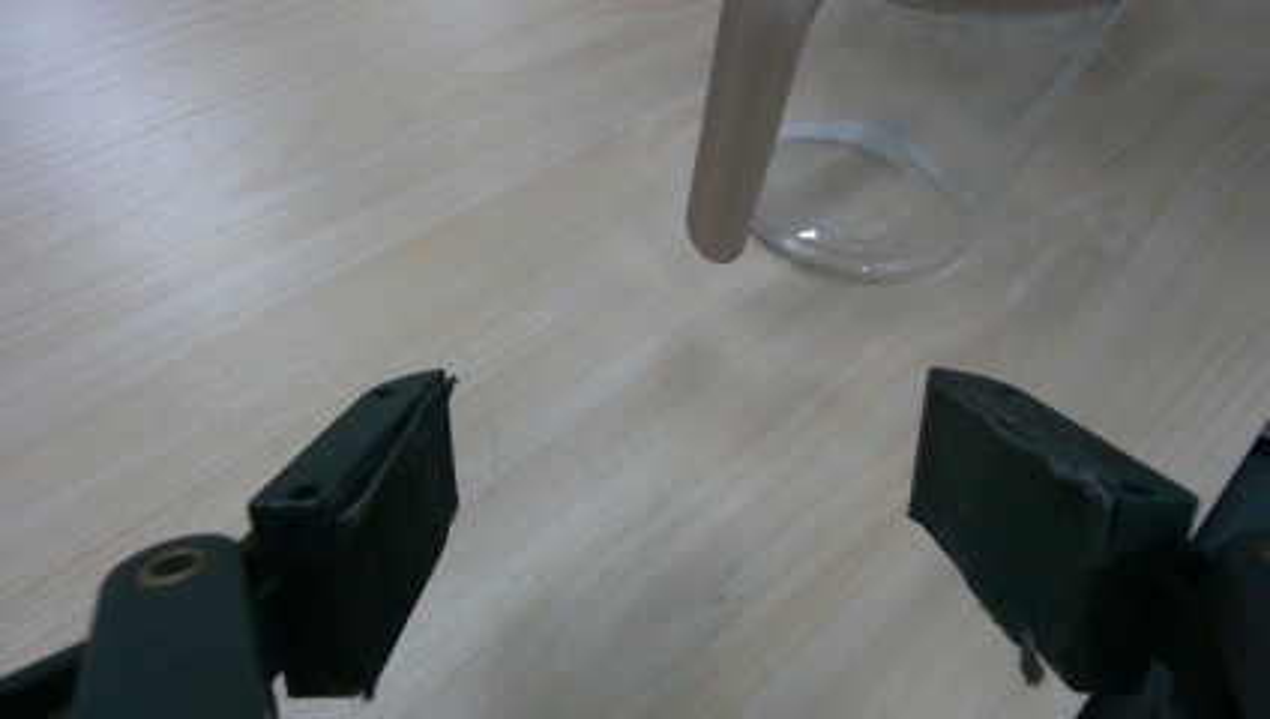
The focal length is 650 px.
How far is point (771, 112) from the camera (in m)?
0.128
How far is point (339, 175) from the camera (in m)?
0.207
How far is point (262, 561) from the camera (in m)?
0.064
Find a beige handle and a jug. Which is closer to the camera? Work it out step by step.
Beige handle: at (726, 151), depth ~ 13.8 cm
Jug: at (888, 106), depth ~ 17.5 cm
Compare the depths: 13.8 < 17.5
Answer: beige handle
